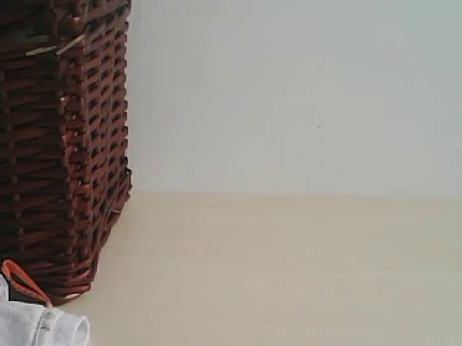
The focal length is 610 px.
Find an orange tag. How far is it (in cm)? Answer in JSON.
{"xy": [15, 275], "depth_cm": 46.8}
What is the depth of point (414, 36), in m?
0.581
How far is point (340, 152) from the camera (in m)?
0.640
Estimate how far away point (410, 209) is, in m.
0.643
